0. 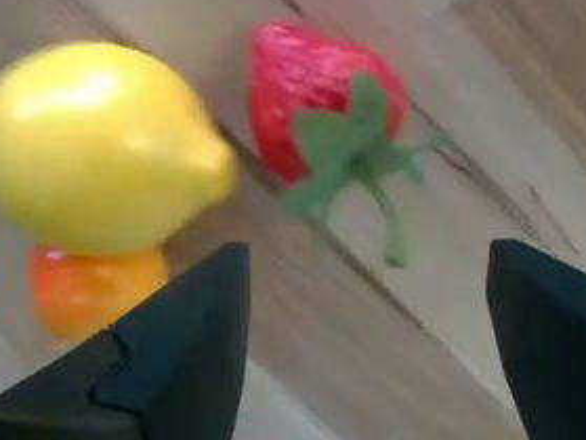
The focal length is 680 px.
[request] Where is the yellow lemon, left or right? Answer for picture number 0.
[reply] Left.
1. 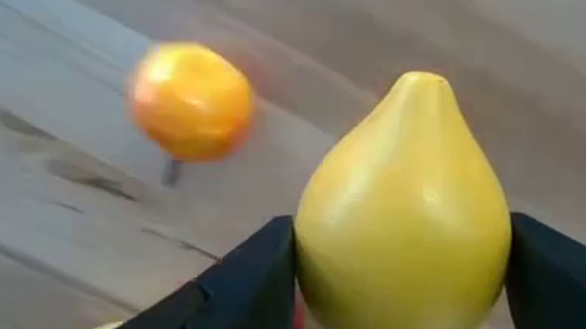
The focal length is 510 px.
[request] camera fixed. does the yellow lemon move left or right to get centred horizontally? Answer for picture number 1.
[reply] Left.
